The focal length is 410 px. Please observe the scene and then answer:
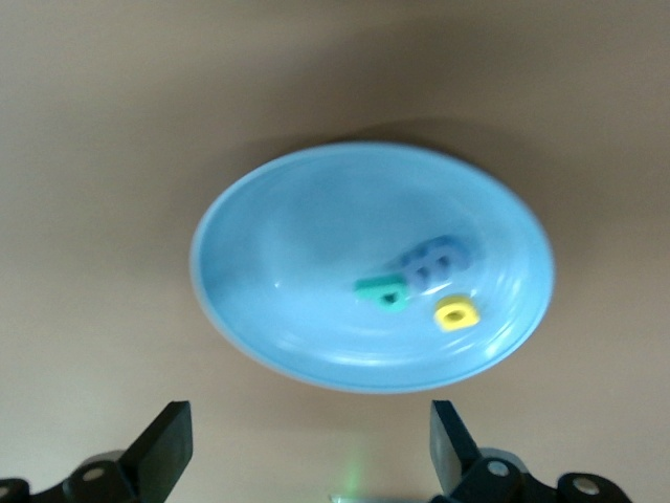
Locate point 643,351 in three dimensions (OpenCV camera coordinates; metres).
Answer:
(0.211, 0.066, 0.278)

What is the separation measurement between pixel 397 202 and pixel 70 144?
0.17 meters

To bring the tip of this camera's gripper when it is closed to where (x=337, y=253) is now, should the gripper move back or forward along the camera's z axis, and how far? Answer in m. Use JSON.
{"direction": "forward", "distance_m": 0.072}

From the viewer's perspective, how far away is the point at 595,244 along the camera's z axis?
0.722ft

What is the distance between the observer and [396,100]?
6.96 inches

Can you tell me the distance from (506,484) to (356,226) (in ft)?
0.48

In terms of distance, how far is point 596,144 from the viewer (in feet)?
0.60

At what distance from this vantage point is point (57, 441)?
19.40 inches

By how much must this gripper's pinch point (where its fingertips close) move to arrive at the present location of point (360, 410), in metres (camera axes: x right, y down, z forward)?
(0.031, 0.079, 0.206)

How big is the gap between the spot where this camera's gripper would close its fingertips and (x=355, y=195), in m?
0.10

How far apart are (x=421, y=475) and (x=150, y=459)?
428mm

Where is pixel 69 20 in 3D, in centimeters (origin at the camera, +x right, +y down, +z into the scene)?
(-11.1, -9.8, 16.7)

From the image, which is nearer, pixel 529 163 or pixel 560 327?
pixel 529 163

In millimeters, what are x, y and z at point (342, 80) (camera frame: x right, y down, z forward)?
(2, -75, 173)

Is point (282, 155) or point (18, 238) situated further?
point (18, 238)

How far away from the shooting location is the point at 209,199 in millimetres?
223

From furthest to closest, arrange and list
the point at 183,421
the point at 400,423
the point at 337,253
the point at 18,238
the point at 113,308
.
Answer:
the point at 400,423, the point at 113,308, the point at 18,238, the point at 337,253, the point at 183,421

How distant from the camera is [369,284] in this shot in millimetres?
245

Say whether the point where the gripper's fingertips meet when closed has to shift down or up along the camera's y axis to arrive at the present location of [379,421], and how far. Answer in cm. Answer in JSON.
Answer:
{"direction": "down", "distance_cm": 9.4}

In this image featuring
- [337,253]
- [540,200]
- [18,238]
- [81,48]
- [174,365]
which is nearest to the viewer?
[81,48]

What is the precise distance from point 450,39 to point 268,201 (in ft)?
0.37

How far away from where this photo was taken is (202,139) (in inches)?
7.82

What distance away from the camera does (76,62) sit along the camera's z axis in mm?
178

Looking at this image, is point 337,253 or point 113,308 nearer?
point 337,253

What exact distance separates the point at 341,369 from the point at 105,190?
0.630 feet

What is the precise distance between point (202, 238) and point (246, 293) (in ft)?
0.20

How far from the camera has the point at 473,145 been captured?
0.615ft
